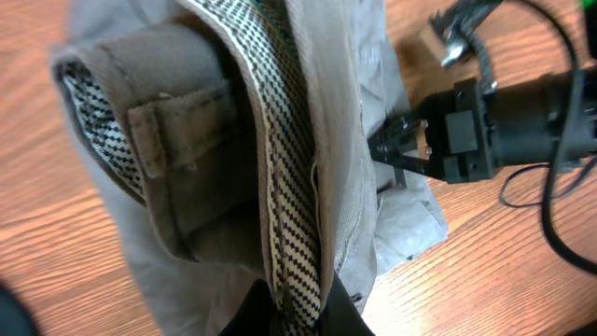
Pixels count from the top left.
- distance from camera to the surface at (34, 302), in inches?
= 10.2
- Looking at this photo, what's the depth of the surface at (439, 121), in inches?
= 8.3
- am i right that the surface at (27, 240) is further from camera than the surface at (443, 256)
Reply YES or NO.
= NO
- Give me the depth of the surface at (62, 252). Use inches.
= 10.1
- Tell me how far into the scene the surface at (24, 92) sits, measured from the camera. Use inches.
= 9.3
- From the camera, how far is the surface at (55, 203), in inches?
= 9.9
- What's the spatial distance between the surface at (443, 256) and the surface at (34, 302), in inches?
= 15.3
